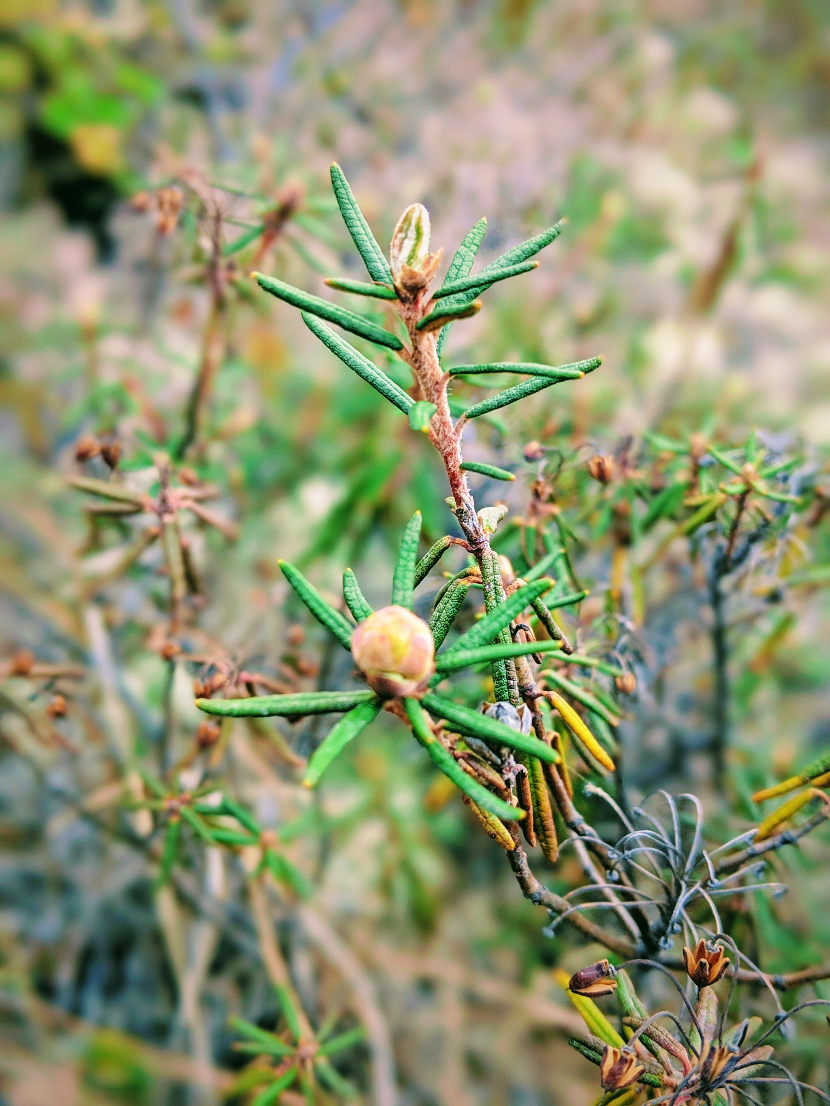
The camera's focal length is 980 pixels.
Before I go further, how long is the narrow green leaf at x=287, y=704? Answer: roughly 0.8 inches
What's the depth of the narrow green leaf at x=287, y=704 in this frame? Answer: roughly 4.7 inches
